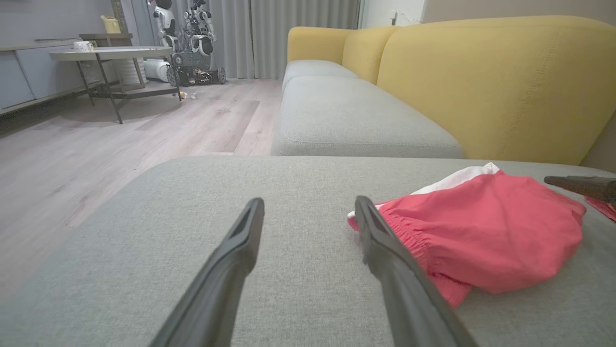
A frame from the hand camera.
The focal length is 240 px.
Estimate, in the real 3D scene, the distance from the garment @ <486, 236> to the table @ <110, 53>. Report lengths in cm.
About 207.6 cm
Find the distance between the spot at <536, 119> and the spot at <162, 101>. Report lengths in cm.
About 257.2 cm
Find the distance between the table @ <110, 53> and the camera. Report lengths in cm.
About 144.1 cm
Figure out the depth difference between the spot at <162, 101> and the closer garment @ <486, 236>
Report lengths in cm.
About 194.7 cm
